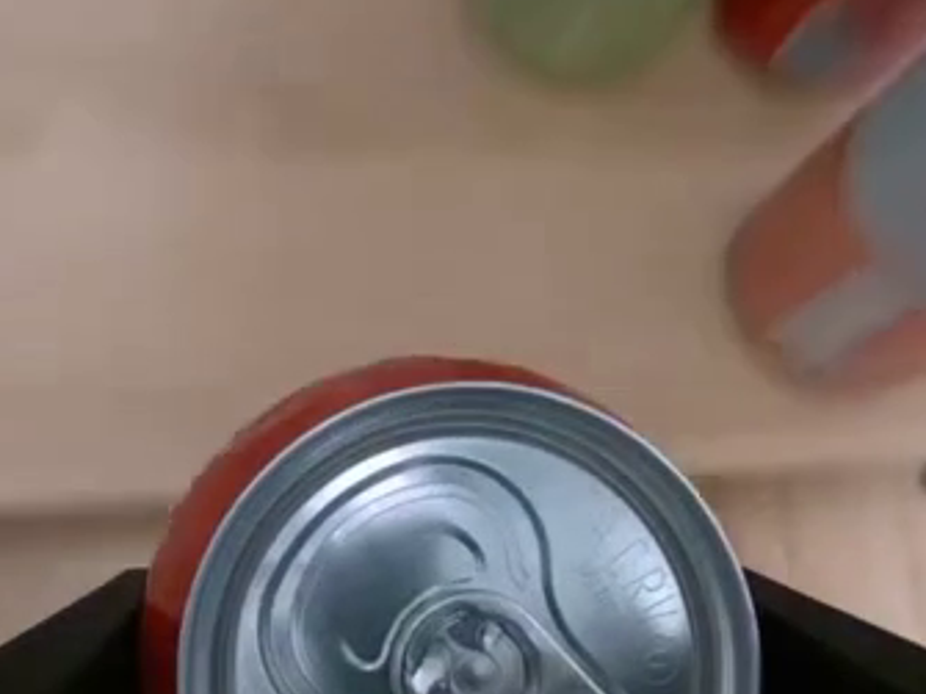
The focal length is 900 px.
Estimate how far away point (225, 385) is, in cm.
23.8
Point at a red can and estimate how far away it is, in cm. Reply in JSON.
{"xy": [451, 664], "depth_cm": 8.9}
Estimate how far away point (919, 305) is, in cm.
20.2
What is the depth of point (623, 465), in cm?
9.3
